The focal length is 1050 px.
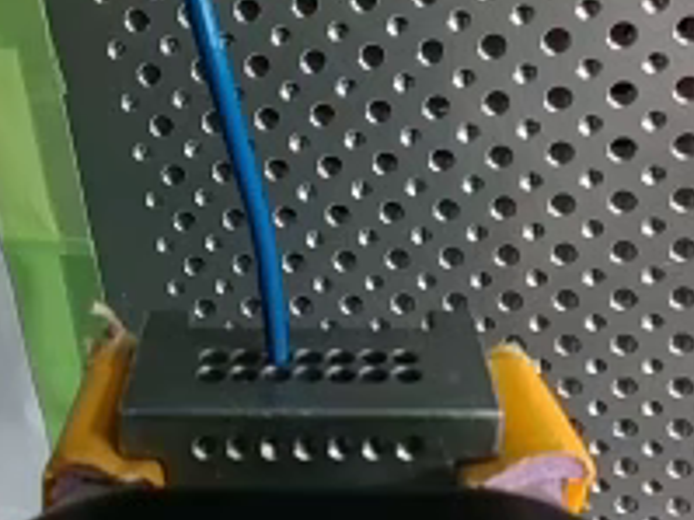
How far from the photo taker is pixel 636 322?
39.4 centimetres

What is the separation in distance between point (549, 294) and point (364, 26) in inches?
4.83

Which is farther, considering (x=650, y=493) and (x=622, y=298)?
(x=650, y=493)

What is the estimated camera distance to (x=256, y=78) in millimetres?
364

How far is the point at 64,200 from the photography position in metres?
0.403

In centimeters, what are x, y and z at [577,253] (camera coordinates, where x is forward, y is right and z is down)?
(38.3, 8.3, -0.3)

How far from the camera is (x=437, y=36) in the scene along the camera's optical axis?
0.347m

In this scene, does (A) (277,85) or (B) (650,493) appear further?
(B) (650,493)

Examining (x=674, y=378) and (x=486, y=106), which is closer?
(x=486, y=106)

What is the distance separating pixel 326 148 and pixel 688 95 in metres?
0.122

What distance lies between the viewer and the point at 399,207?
388 millimetres

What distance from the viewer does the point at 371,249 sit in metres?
0.394

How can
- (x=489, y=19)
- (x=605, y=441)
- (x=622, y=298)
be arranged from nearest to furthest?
(x=489, y=19)
(x=622, y=298)
(x=605, y=441)

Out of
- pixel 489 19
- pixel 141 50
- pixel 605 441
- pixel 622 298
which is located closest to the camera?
pixel 489 19

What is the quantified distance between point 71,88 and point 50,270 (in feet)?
0.272

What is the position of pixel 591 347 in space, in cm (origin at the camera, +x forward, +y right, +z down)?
(40.3, 9.2, 3.3)

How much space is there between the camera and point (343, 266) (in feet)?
1.321

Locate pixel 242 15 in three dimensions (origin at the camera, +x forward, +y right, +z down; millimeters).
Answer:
(355, -36, -83)

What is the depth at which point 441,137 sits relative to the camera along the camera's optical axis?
0.366 meters

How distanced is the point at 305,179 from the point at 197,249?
0.181ft

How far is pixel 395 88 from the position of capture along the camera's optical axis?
0.359 m

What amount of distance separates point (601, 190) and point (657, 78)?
4.4 cm

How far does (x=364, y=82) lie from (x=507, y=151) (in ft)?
0.185
